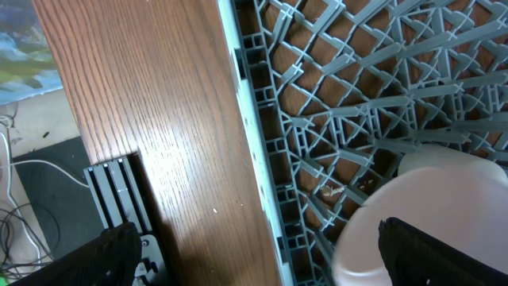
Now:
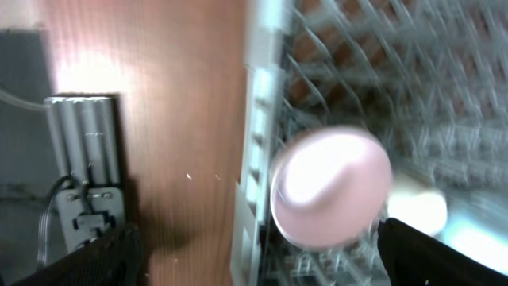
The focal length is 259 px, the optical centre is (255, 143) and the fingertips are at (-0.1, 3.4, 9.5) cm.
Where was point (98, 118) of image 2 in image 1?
[124, 176]
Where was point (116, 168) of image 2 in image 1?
[147, 217]
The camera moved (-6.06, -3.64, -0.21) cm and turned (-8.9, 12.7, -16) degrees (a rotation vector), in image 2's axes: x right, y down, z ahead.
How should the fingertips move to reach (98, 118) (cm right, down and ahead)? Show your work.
Same point in image 1: (124, 176)
Lens distortion: small
Corrected for the turn = (124, 176) rotated by (8.9, -12.7, 16) degrees = (42, 86)
Disparity in x = 42 - 98 = -56 px
Pixels from centre = 42 - 255 = -213 px
Depth = (focal length * move right - pixels from centre * move ahead) / disparity = (259 * (-6.06) - (-213) * (-0.21)) / (-56) = (-1569.54 - 44.73) / (-56) = -1614.27 / (-56) = 28.8 cm
Right of the camera ~ -17.7 cm
Down from the camera ~ -2.7 cm
From the fingertips = (right, down, depth) - fingertips = (-17.7, -2.7, 28.8) - (-0.1, 3.4, 9.5) = (-17.6, -6.1, 19.3) cm
Between the fingers? no
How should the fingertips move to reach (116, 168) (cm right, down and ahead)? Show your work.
Same point in image 1: (147, 217)
Lens distortion: small
Corrected for the turn = (147, 217) rotated by (8.9, -12.7, 16) degrees = (63, 138)
Disparity in x = 63 - 116 = -53 px
Pixels from centre = 63 - 255 = -192 px
Depth = (focal length * move right - pixels from centre * move ahead) / disparity = (259 * (-6.06) - (-192) * (-0.21)) / (-53) = (-1569.54 - 40.32) / (-53) = -1609.86 / (-53) = 30.4 cm
Right of the camera ~ -16.5 cm
Down from the camera ~ 3.1 cm
From the fingertips = (right, down, depth) - fingertips = (-16.5, 3.1, 30.4) - (-0.1, 3.4, 9.5) = (-16.4, -0.3, 20.9) cm
Between the fingers? no
